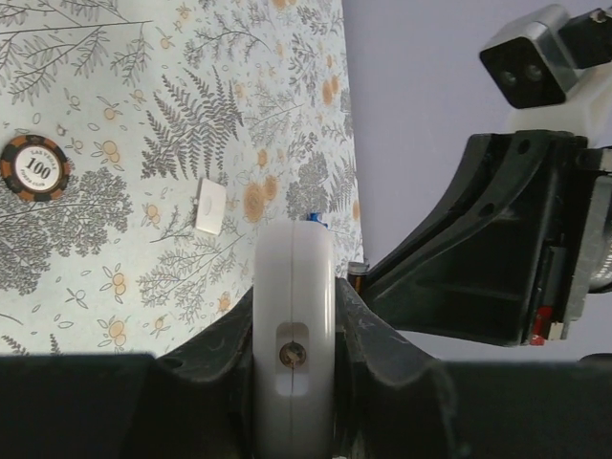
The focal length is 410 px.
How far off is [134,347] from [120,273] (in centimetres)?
6.1

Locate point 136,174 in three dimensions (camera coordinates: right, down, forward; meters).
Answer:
(-0.131, -0.042, 0.318)

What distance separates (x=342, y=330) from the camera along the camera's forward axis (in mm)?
99

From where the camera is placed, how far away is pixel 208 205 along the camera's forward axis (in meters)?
0.393

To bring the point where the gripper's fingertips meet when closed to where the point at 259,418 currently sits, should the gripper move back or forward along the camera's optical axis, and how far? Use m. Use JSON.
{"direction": "back", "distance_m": 0.068}

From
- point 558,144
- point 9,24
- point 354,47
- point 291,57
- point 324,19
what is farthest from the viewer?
point 354,47

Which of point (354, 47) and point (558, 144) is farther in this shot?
point (354, 47)

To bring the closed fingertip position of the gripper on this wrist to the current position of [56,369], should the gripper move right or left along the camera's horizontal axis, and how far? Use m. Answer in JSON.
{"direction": "left", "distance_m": 0.020}

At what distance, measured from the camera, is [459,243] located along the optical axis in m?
0.190

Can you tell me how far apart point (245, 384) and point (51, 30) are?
0.277 meters

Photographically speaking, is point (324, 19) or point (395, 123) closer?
point (324, 19)

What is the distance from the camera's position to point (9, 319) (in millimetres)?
236

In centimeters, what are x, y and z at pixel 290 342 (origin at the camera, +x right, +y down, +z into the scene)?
(-0.3, 2.2, 8.1)

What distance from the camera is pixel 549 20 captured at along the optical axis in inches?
7.21

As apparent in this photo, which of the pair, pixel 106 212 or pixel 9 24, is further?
pixel 106 212

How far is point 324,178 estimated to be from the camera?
65.8 centimetres

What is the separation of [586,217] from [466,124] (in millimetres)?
589

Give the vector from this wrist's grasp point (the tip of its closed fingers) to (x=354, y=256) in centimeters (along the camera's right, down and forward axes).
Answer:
(9.4, 3.3, 65.2)

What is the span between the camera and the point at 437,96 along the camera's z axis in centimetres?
72.1

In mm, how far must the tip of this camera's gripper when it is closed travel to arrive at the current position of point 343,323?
47

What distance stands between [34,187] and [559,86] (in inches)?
11.45

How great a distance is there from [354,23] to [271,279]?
0.765 metres

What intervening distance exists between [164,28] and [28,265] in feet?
0.710

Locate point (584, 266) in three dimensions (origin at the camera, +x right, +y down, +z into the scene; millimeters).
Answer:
(126, 17, 182)

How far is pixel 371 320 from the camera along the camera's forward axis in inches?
4.12

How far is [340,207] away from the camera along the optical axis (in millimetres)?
728

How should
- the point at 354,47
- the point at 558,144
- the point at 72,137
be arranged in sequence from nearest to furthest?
the point at 558,144 → the point at 72,137 → the point at 354,47
